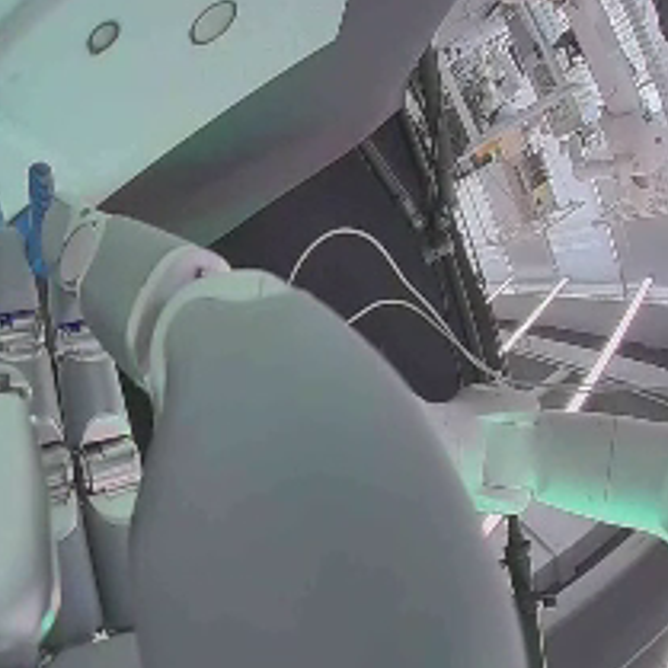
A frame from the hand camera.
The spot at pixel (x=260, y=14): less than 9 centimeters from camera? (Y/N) N
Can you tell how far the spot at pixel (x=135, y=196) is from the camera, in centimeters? It's roughly 28.4 centimeters from the lens.
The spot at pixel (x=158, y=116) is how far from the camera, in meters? 0.202 meters.
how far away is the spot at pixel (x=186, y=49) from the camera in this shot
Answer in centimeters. That's 16.5 centimeters.
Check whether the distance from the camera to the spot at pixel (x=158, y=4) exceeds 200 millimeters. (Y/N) N
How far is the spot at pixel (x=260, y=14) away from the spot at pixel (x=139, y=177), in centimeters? Around 13.0 centimeters.
